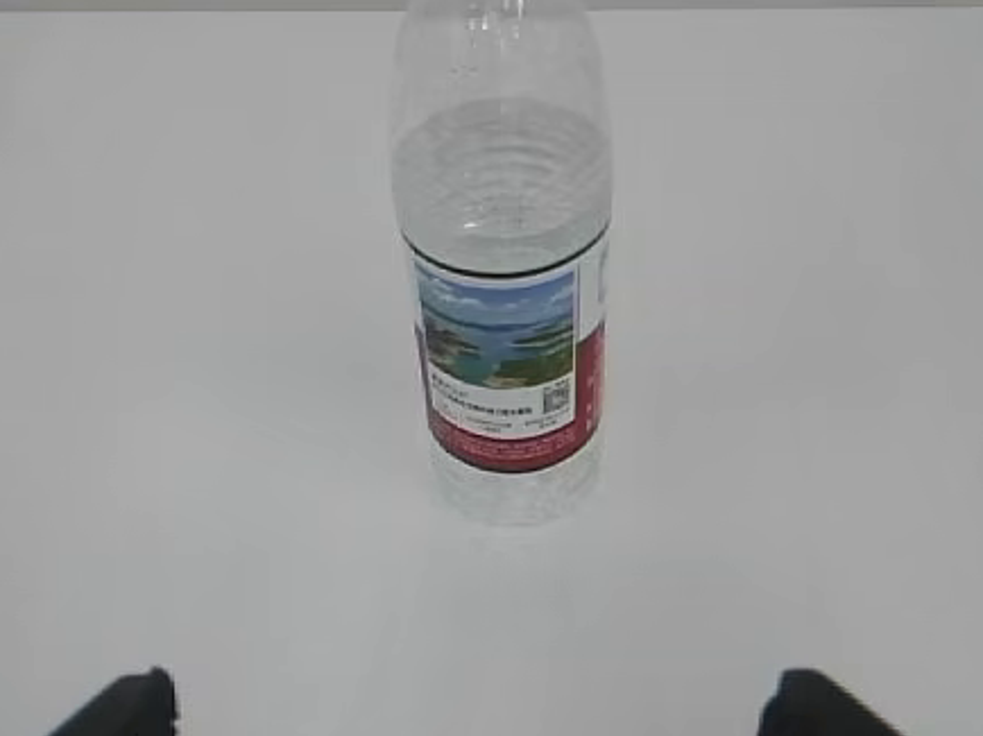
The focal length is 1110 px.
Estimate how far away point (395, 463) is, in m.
0.43
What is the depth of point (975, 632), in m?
0.37
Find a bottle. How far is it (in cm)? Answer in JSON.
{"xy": [501, 123], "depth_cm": 29.0}
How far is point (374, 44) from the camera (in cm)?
60.2
